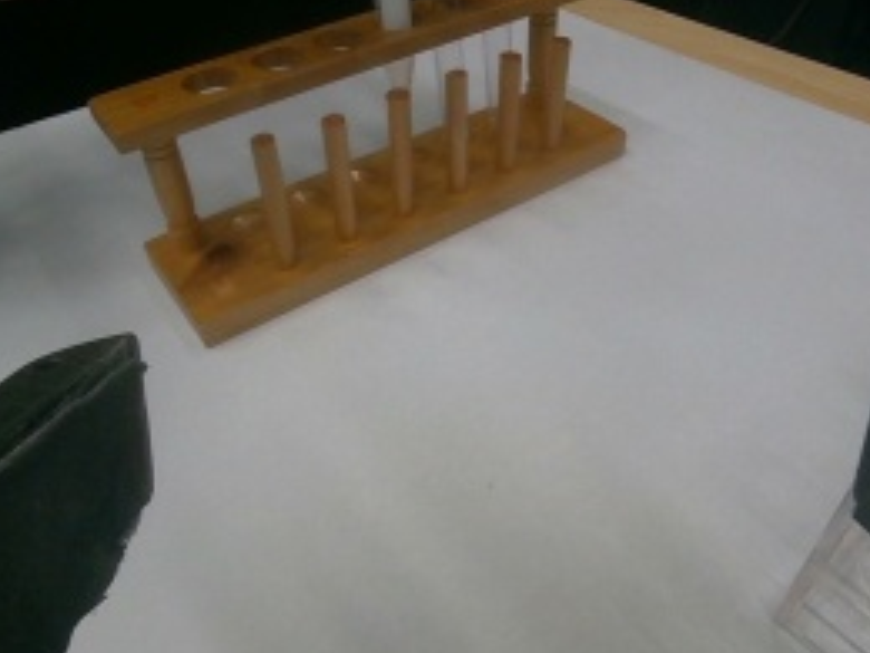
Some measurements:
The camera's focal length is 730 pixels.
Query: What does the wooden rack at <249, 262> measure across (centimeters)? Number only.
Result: 10.4
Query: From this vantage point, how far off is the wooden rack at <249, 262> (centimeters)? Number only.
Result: 31.5
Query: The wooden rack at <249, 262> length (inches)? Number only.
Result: 7.8
